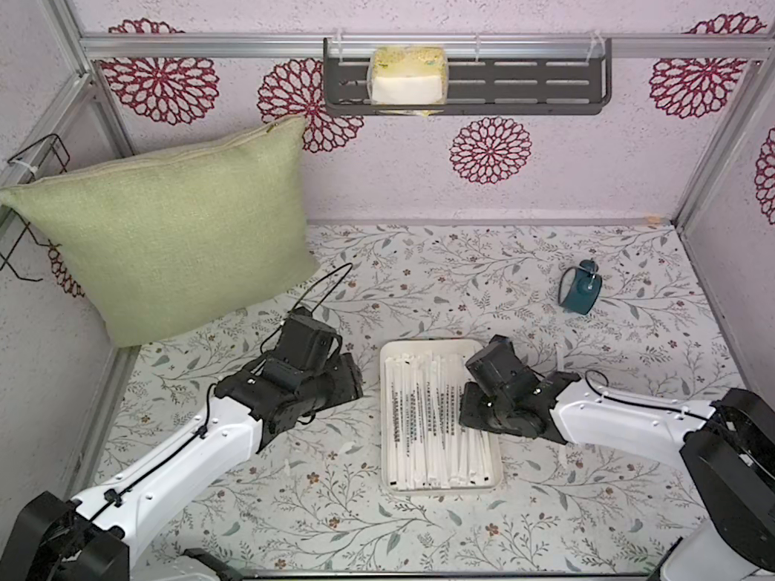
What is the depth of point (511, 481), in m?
0.879
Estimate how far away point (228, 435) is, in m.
0.543
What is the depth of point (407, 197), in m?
1.242
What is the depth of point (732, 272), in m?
1.122
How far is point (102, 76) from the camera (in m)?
0.994
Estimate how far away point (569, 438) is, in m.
0.643
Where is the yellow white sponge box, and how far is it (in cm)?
(410, 80), 92.1 cm
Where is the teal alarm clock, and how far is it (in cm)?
(586, 282), 102.3 cm
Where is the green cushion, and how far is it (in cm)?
(216, 225), 83.4 cm
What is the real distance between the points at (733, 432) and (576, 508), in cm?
40.0
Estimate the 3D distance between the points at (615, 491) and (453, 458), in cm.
25.6
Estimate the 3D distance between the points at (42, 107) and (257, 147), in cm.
35.9
